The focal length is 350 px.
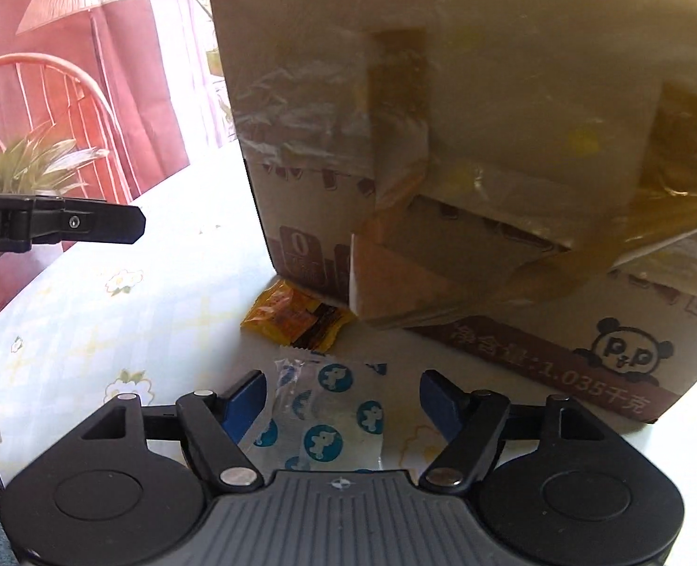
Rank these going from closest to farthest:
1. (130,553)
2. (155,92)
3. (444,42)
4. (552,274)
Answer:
(130,553), (444,42), (552,274), (155,92)

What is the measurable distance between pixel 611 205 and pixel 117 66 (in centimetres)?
56.7

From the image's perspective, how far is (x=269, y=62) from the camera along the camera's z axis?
0.463ft

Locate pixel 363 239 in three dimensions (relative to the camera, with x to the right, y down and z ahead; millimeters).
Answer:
(7, -19, 155)

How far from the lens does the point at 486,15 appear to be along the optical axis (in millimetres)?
80

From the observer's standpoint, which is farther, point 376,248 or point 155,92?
point 155,92

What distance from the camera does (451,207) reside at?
0.448 feet

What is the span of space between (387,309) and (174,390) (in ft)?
0.497

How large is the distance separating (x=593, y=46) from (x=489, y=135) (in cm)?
5.3

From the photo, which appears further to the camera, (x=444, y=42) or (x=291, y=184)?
(x=291, y=184)

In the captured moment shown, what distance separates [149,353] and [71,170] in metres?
0.339

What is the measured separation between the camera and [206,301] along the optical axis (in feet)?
0.827

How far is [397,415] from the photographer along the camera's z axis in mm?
174

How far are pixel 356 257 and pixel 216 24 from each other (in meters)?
0.147

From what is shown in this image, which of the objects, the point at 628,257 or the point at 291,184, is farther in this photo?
the point at 291,184

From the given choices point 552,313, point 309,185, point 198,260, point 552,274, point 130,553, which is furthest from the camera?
point 198,260

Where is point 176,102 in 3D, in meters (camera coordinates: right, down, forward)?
(-0.279, -0.297, 0.469)

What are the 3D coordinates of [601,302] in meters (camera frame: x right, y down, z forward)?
(0.109, 0.008, 0.123)

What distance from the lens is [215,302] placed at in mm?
250

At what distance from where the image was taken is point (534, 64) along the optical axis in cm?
8.4

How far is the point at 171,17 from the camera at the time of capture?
0.384 meters

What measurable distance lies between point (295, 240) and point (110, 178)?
390 mm

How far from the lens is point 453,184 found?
0.130 m
